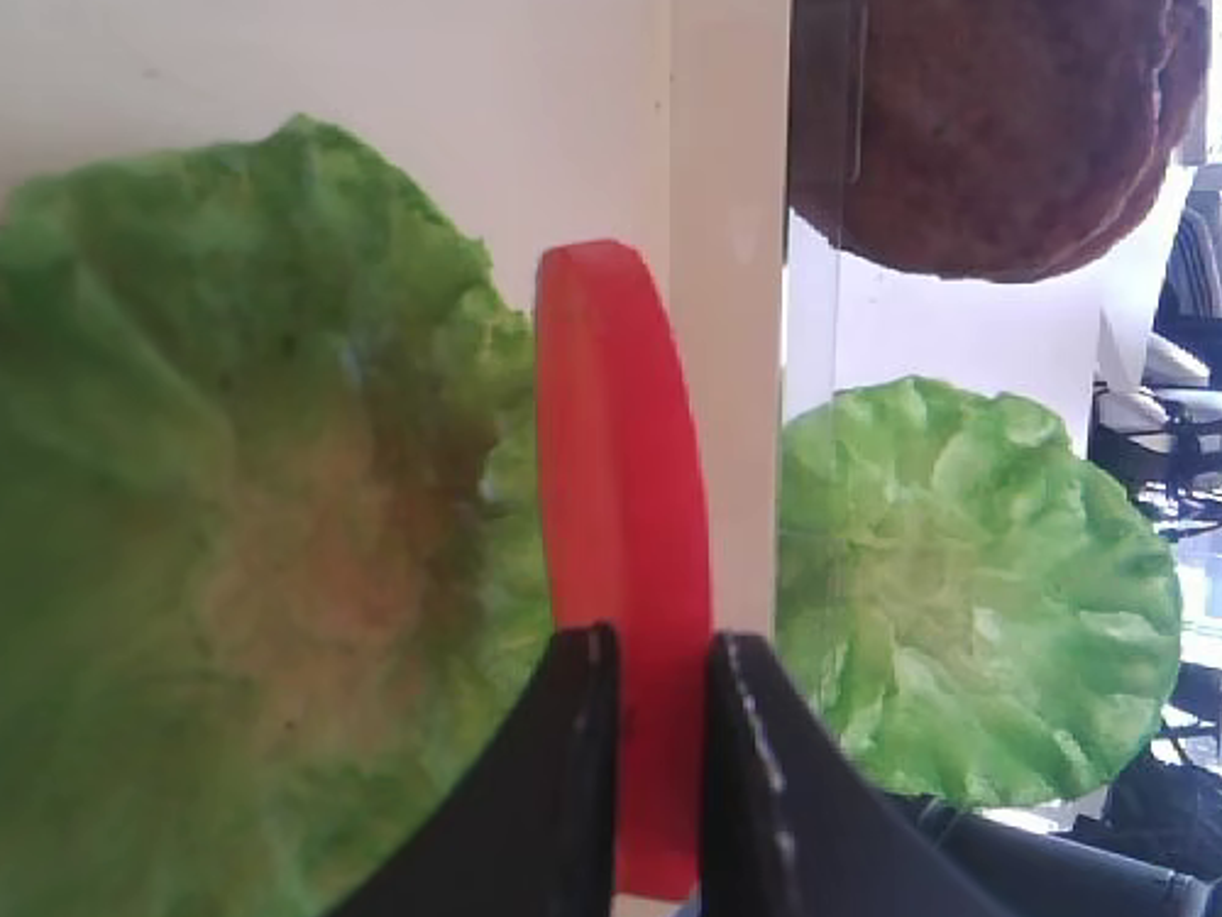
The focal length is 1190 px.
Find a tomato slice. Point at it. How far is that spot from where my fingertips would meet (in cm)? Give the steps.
Where the fingertips would meet: at (663, 683), depth: about 12.1 cm
Tomato slice: at (626, 526), depth: about 11.1 cm
Forward = object depth - fingertip depth = 11.1 - 12.1 = -1.0 cm
Right of the fingertips: about -0.3 cm
Down from the fingertips: about -1.7 cm
Total distance = sqrt(forward^2 + right^2 + down^2) = sqrt((-1.0)^2 + (-0.3)^2 + (-1.7)^2) = 2.0 cm
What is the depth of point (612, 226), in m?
0.245
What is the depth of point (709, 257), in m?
0.262
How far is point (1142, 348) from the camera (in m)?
1.053
